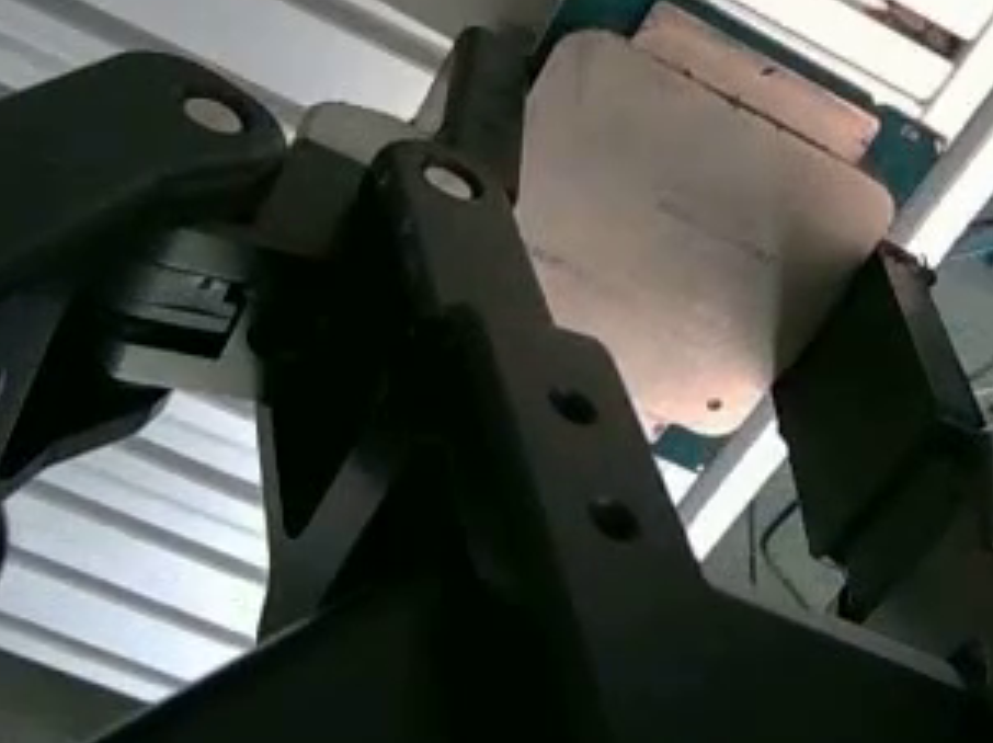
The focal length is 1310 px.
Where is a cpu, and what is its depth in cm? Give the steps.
Location: (708, 205)
Opposite edges: (527, 101), (822, 322)
Size in the image = √((822 - 527)² + (322 - 101)²) = 369 px
Real size ≈ 4.4 cm
Distance from the camera = focal length × real size / size in the image = 1310 × 4.4 / 369 = 15.6 cm
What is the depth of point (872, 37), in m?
0.395
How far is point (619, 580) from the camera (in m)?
0.075
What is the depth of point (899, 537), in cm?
12.7
